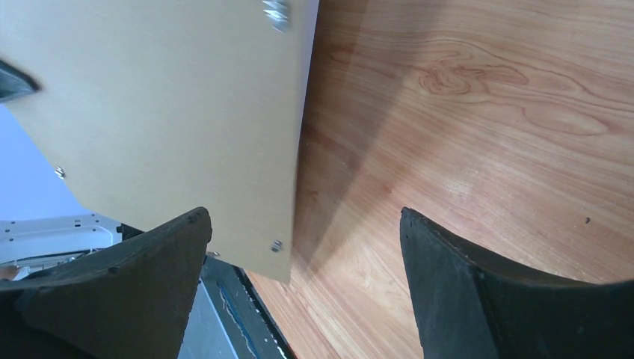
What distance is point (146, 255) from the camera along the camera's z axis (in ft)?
0.310

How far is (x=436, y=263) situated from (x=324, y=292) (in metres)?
0.285

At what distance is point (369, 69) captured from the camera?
1.012 feet

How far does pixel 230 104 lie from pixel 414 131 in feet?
0.495

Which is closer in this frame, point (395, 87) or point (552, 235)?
point (552, 235)

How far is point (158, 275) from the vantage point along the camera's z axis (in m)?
0.102

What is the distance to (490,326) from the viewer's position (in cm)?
6.8

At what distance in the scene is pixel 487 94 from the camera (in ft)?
0.729

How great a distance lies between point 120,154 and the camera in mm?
305

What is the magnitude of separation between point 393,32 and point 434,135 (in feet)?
0.343

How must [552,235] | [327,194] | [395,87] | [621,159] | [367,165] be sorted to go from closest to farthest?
[621,159] → [552,235] → [395,87] → [367,165] → [327,194]

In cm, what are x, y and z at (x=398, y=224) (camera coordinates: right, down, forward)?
(7.5, 4.1, 28.3)

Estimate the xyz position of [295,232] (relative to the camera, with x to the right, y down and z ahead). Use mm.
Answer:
(-23, 69, 409)

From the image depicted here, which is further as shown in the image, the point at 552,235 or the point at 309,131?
the point at 309,131

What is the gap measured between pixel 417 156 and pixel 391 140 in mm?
31

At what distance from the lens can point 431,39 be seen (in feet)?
0.838

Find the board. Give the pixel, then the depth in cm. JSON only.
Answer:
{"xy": [164, 112], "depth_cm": 24.2}

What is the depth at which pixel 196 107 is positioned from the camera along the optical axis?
22.6 centimetres
